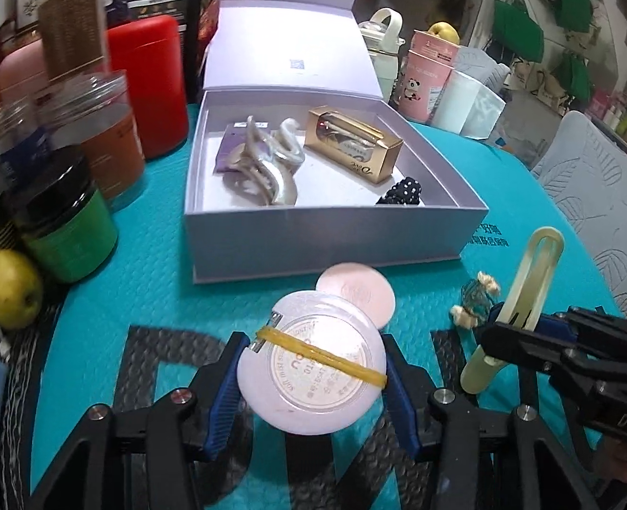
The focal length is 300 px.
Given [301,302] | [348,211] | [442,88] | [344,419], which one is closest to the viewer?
[344,419]

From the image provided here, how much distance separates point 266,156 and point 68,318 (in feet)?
0.635

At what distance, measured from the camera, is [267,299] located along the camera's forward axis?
0.185m

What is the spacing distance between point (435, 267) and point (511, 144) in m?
2.177

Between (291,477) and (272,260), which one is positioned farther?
(272,260)

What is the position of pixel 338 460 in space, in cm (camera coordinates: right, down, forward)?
(1.4, 10.6, 12.5)

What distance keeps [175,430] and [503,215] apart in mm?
390

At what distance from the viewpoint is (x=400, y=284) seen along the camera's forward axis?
21.1 centimetres

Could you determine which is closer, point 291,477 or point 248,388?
point 248,388

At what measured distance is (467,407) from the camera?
6.7 centimetres

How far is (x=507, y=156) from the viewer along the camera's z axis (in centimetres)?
46.1

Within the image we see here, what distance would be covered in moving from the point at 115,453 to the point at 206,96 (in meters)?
0.322

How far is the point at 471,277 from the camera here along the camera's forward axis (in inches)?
9.13

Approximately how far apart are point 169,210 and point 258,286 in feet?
0.351

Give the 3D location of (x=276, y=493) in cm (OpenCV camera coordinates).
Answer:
(-1.8, 11.6, 10.7)

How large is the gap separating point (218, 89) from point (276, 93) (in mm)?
67

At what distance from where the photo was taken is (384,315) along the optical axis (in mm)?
167

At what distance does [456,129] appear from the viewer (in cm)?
46.8

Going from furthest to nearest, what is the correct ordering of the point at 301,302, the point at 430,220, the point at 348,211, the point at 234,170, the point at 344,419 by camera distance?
1. the point at 234,170
2. the point at 430,220
3. the point at 348,211
4. the point at 301,302
5. the point at 344,419

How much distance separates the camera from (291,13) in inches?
13.06

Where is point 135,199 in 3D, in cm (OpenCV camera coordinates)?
(-16.0, -5.1, 22.5)

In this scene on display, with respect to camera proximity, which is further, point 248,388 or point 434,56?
point 434,56

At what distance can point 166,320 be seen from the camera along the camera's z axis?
16.1cm
